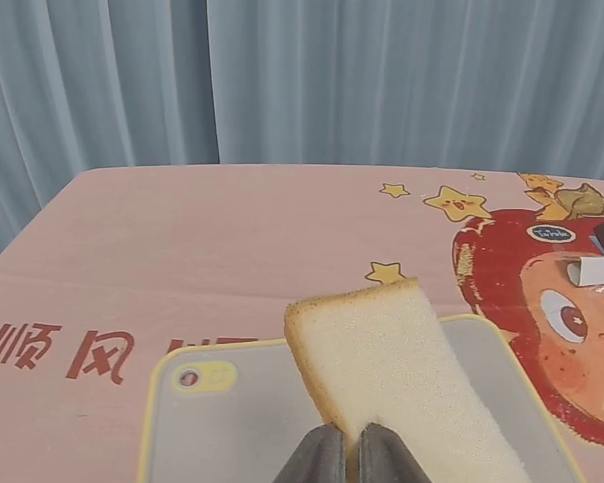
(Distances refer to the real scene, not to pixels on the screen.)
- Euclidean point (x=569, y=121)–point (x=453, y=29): 470 mm
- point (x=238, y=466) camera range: 191 mm
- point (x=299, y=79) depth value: 907 mm
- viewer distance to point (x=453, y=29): 796 mm
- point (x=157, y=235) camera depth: 383 mm
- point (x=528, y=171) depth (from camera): 1026 mm
